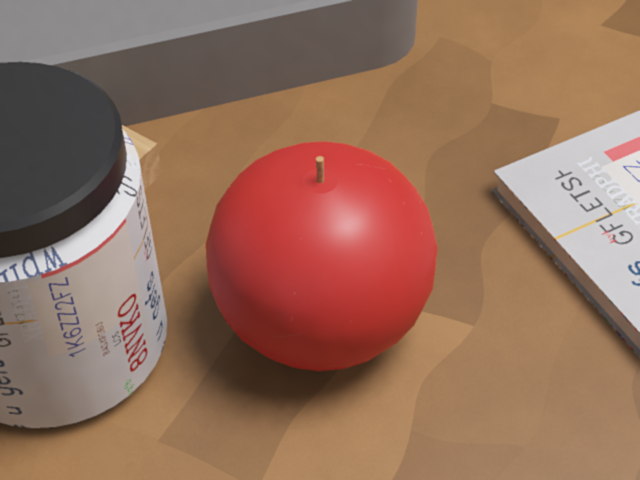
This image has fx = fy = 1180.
Q: What's the camera's distance to pixel (322, 177)?
A: 390 millimeters
Q: Depth-wise, pixel (58, 251) or pixel (368, 365): which comes first?
A: pixel (58, 251)
Q: Would you say pixel (98, 368) sits under 700 millimeters away from the camera? (yes/no)
A: yes
Q: Estimate the distance between the camera and pixel (341, 268).
A: 381 millimeters
Q: Quick check: how far is pixel (322, 177) from pixel (341, 268)?
A: 32 millimeters
